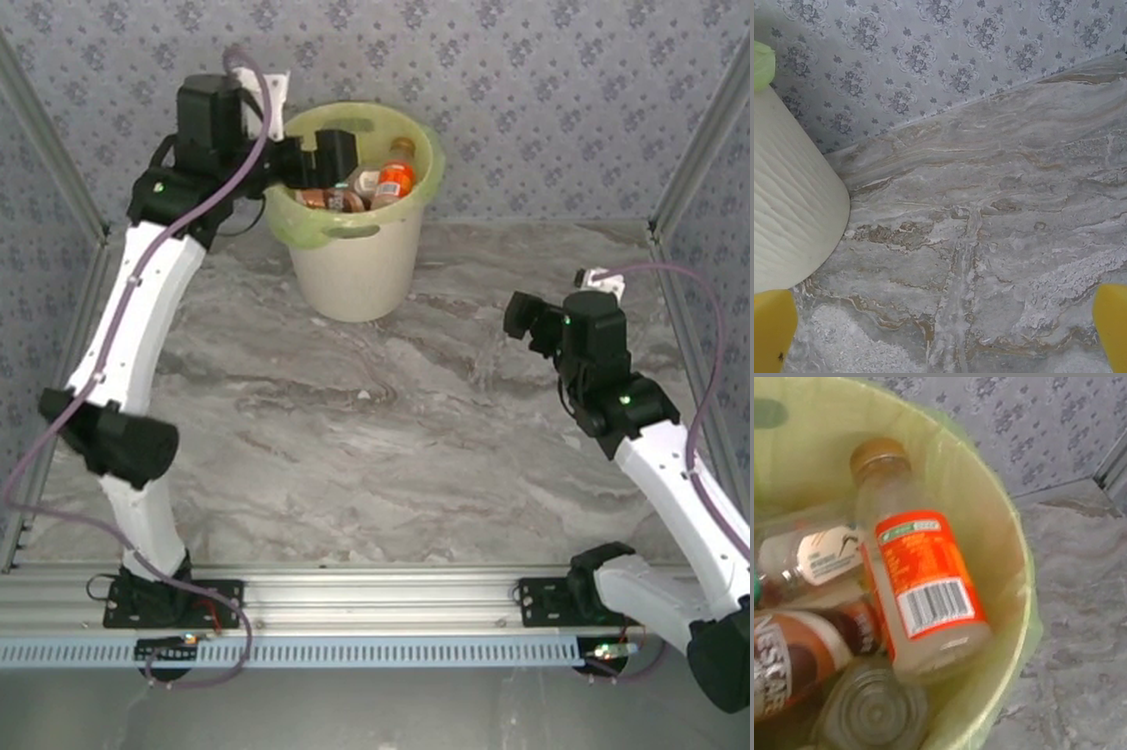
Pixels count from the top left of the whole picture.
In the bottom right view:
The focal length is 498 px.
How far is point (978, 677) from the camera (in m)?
0.264
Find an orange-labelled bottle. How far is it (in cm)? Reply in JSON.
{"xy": [921, 582], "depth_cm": 27.0}
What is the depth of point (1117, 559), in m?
0.751
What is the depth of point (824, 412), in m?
0.345
